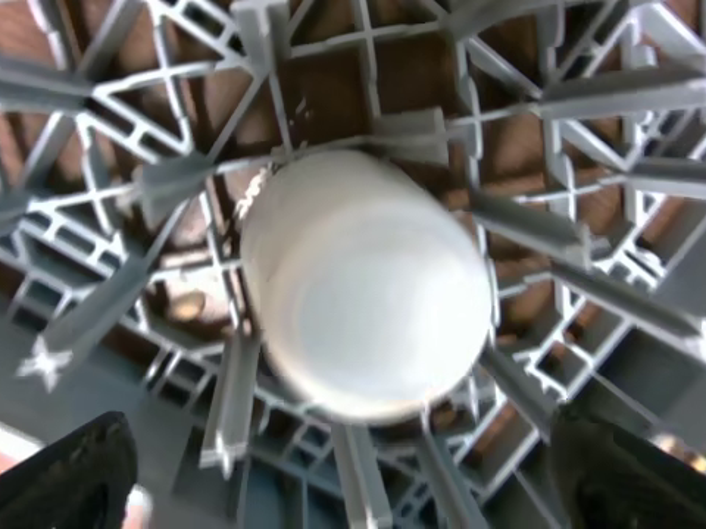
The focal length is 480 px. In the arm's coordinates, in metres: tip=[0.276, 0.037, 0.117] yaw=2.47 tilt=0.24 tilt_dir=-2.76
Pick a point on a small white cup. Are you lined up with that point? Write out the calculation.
Small white cup: pixel (366, 287)
Spot straight below the gripper: (320, 387)
Error right in the picture: about 0.011 m
Error up in the picture: about 0.024 m
Picture right, in the arm's axes = (cos(yaw), sin(yaw)) = (cos(2.47), sin(2.47)) = (-0.783, 0.622)
Picture up, in the arm's axes = (-sin(yaw), cos(yaw)) = (-0.622, -0.783)
Move = error right * picture right + error up * picture up = 0.011 * (-0.783, 0.622) + 0.024 * (-0.622, -0.783) = (-0.024, -0.012) m
New position = tip + move = (0.276, 0.037) + (-0.024, -0.012) = (0.252, 0.025) m
Length of the move = sqrt((-0.024)^2 + (-0.012)^2) = 0.027 m
Lined up (within 0.02 m)? 0.027 >= 0.02, so no
